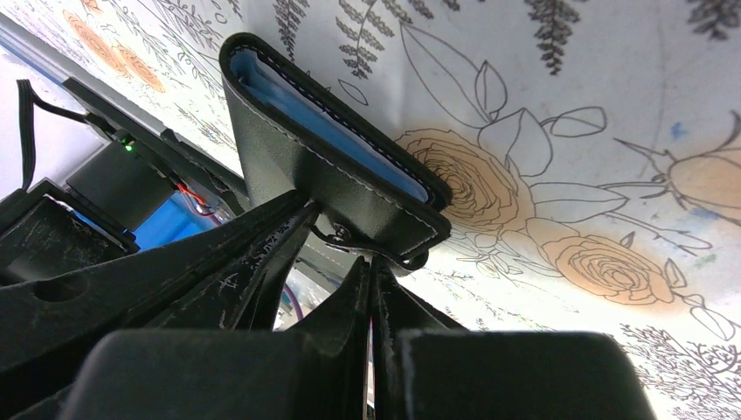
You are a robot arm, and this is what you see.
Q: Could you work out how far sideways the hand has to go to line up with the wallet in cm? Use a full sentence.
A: Measured left/right from the fingertips, the wallet sits 1.6 cm left.
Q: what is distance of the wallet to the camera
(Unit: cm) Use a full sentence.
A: In this image, the depth of the wallet is roughly 10.4 cm.
